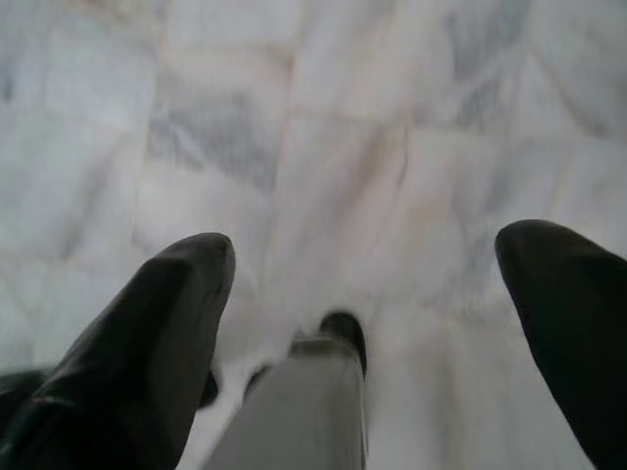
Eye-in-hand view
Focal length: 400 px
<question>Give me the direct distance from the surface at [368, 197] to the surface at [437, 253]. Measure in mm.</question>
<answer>They're about 140 millimetres apart.</answer>
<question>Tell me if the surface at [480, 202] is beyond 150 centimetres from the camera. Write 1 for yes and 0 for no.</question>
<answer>0</answer>
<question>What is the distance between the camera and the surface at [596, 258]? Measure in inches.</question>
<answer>Somewhere near 3 inches.</answer>
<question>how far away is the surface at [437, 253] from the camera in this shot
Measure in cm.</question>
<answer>Maybe 63 centimetres.</answer>
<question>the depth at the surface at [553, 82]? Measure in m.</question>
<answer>The camera is 0.63 metres from the surface at [553, 82].</answer>
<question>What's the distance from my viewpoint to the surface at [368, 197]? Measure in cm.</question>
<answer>It's about 65 centimetres away.</answer>
